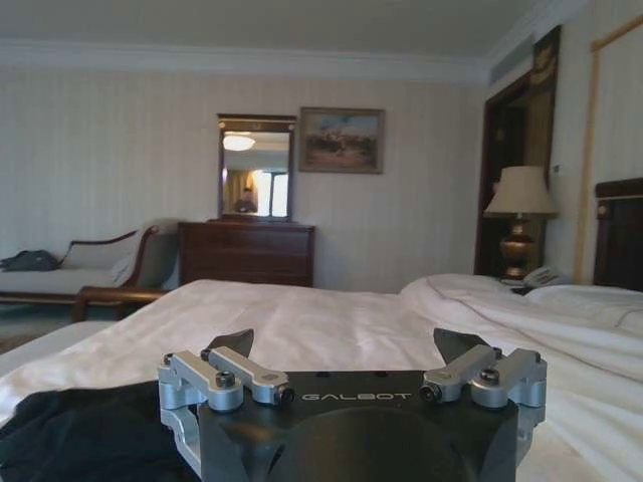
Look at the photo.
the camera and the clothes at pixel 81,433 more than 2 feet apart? Nope.
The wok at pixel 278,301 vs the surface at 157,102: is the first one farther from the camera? I don't see any wok in this image.
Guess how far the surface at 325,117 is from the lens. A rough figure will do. Close to 12 feet.
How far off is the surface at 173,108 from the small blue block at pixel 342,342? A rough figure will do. This image doesn't seem to have a small blue block in it.
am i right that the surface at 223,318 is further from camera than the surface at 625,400 Yep.
